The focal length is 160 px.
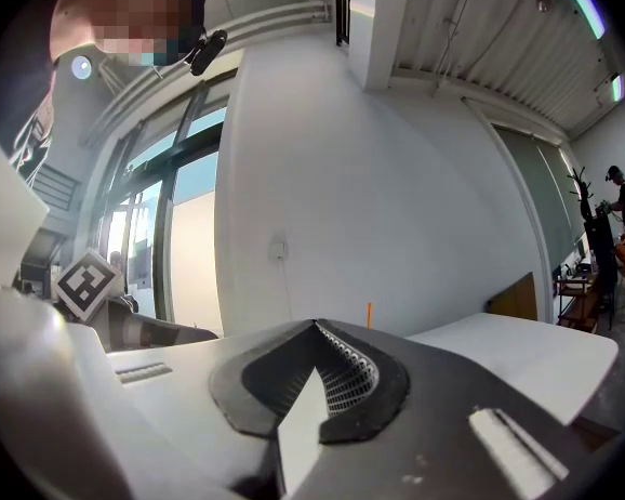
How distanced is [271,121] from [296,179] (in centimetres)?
56.7

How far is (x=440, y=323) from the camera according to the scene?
26.53 inches

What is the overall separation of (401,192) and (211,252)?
1424 millimetres

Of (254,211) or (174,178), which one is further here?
(174,178)

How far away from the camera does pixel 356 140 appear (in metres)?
0.867

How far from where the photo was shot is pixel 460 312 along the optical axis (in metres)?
0.664

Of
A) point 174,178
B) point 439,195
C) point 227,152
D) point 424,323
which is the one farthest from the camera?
point 174,178

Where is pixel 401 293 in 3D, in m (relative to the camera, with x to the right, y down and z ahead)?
(0.434, 0.219, 0.725)

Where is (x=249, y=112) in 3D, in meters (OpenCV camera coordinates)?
(-0.523, -1.102, 1.022)

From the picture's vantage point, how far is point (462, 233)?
719 mm

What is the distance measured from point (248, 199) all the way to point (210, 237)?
2.036ft

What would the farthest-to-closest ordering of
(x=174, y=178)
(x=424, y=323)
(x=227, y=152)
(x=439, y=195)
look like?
(x=174, y=178), (x=227, y=152), (x=439, y=195), (x=424, y=323)

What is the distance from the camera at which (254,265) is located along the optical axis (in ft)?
2.755

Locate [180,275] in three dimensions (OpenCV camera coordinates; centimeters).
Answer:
(-119.1, 24.0, 124.6)

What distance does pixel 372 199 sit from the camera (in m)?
0.805

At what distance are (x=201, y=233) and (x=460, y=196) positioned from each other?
193.7cm

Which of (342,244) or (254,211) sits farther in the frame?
(254,211)

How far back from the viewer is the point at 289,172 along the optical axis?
2.911 ft

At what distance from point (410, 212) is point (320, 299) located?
2.128ft

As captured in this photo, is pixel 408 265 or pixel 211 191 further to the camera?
pixel 211 191

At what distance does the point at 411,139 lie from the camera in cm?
82.8

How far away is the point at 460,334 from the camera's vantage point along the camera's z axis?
17.50 inches

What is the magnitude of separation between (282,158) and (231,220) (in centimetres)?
48.1
